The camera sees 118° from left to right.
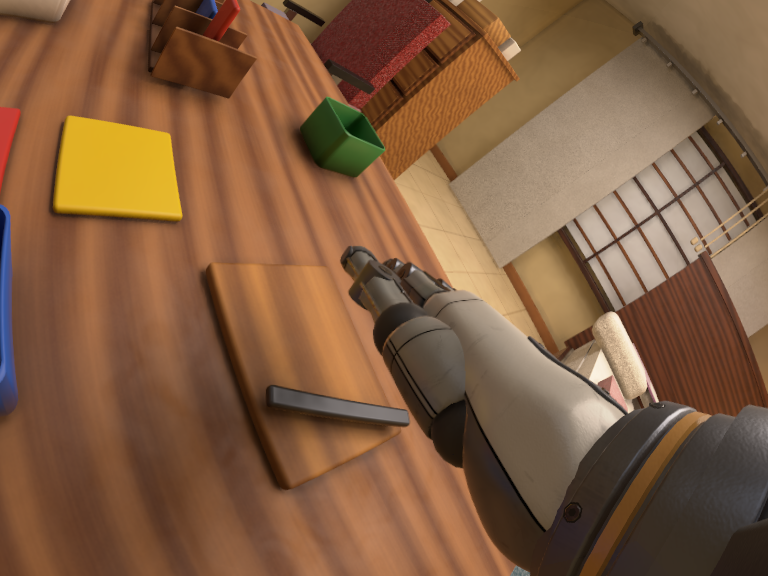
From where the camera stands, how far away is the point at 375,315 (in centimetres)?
14.1

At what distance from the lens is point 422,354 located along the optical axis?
0.356ft

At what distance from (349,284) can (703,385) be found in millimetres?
3138

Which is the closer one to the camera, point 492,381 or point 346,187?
point 492,381

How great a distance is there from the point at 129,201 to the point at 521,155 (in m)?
3.842

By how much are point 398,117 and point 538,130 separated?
6.711ft

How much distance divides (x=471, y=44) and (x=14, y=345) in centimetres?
218.5

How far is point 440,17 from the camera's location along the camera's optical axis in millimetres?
1337

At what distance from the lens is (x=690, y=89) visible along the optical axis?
7.669 feet

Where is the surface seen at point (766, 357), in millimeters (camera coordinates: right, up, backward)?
(3600, -654, -2149)

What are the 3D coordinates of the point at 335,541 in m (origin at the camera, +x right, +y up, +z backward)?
(-0.031, -0.164, -0.202)

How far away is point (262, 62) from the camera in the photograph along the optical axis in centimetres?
49.5

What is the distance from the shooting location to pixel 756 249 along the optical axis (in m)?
2.099

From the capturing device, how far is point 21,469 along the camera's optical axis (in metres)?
0.100

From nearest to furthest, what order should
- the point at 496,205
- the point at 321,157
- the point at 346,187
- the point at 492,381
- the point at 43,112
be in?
1. the point at 492,381
2. the point at 43,112
3. the point at 321,157
4. the point at 346,187
5. the point at 496,205

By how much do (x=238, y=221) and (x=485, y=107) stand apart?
4434 millimetres

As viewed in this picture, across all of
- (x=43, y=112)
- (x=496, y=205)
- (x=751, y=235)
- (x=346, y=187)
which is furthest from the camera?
(x=496, y=205)

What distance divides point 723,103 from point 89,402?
436.6 centimetres

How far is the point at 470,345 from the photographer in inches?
4.12

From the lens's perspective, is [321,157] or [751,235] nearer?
[321,157]

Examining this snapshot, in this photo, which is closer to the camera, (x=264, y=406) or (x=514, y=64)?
(x=264, y=406)

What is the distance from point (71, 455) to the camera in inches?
4.87

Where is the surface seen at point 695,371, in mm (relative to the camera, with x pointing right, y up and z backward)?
(2407, -645, -2134)
